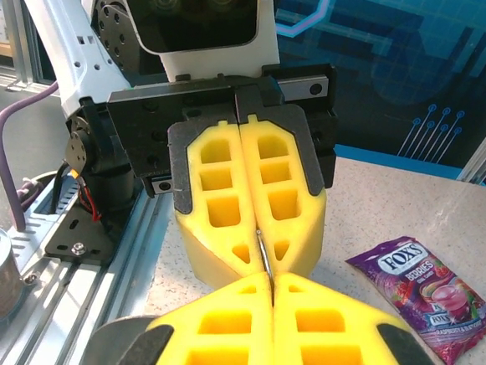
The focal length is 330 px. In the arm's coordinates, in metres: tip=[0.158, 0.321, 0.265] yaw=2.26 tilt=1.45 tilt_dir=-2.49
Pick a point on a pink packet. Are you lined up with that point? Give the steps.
Pink packet: at (450, 316)
Going straight down, the gripper lands: below the picture
Offset right in the picture ~ 0.283 m
Offset up in the picture ~ 0.169 m
Picture right, in the arm's axes = (cos(yaw), sin(yaw)) = (cos(2.26), sin(2.26)) = (-0.636, 0.772)
Picture up, in the arm's axes = (-sin(yaw), cos(yaw)) = (-0.772, -0.636)
Move = offset right * picture right + offset up * picture up = 0.283 * (-0.636, 0.772) + 0.169 * (-0.772, -0.636) = (-0.310, 0.111) m
New position = tip + move = (0.158, 0.321) + (-0.310, 0.111) = (-0.152, 0.432) m
Length of the move = sqrt((-0.310)**2 + 0.111**2) = 0.329 m
Lined up (within 0.02 m)? 0.329 >= 0.02, so no
